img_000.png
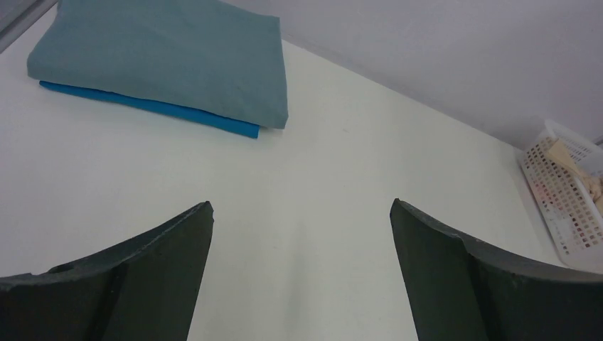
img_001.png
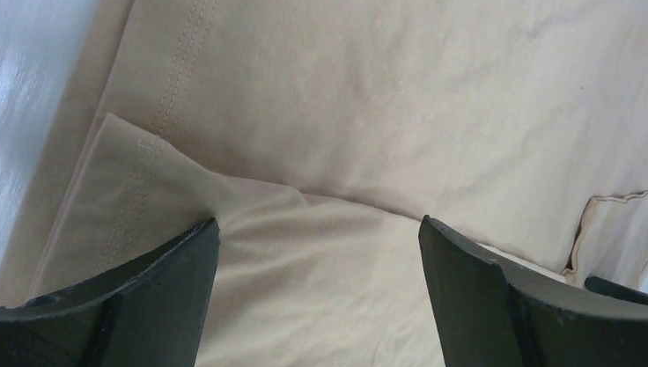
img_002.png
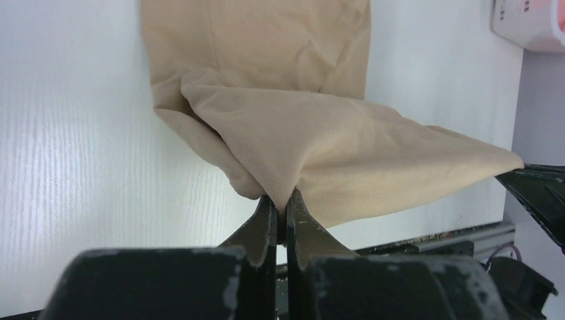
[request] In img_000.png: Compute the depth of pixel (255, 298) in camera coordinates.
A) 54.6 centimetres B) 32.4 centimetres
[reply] B) 32.4 centimetres
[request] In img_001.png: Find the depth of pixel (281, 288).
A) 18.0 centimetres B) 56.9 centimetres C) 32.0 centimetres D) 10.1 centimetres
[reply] A) 18.0 centimetres
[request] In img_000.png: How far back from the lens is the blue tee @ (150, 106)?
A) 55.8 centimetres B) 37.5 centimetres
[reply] B) 37.5 centimetres
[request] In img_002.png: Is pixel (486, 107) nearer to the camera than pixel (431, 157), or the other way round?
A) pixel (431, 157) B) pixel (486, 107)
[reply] A) pixel (431, 157)
